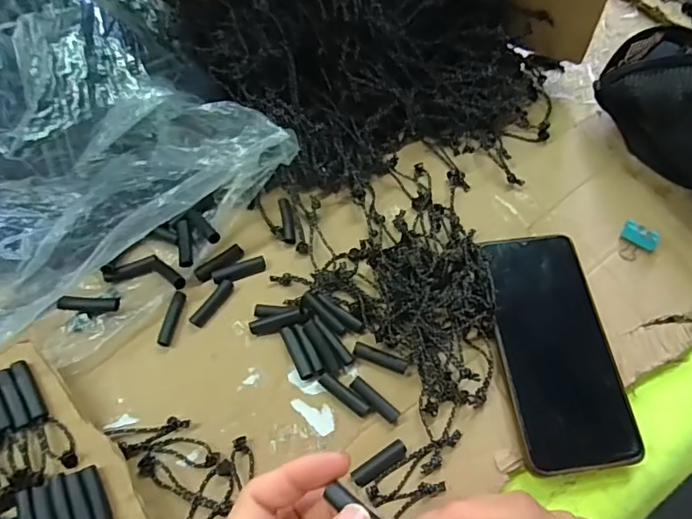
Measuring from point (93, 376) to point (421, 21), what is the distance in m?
0.353

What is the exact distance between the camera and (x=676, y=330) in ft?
1.139

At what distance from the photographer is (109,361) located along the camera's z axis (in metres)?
0.349

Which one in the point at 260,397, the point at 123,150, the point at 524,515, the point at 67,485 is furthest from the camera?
the point at 123,150

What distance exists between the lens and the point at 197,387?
0.338 meters

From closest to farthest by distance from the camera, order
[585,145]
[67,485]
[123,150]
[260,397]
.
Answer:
1. [67,485]
2. [260,397]
3. [123,150]
4. [585,145]

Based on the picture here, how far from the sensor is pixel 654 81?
1.233ft

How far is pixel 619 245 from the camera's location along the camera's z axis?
0.379 metres

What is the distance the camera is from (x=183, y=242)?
1.243 ft

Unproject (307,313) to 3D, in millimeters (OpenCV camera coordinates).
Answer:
(-25, 36, 349)

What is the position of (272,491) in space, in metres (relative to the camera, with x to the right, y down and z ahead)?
(-0.030, 0.096, 0.214)

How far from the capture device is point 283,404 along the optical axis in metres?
0.335

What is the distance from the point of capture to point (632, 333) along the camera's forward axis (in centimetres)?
34.8

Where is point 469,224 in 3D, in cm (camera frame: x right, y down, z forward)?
(9.6, -2.7, 38.9)

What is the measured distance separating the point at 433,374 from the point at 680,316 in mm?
189

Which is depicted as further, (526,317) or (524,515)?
(526,317)

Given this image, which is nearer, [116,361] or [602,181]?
[116,361]

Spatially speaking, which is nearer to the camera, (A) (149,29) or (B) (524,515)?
(B) (524,515)

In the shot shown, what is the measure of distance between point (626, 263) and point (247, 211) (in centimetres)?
29.0

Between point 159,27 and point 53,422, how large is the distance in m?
0.277

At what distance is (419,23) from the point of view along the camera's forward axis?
1.331 feet

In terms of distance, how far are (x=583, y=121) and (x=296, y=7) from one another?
26.3 cm

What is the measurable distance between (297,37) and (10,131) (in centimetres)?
20.6
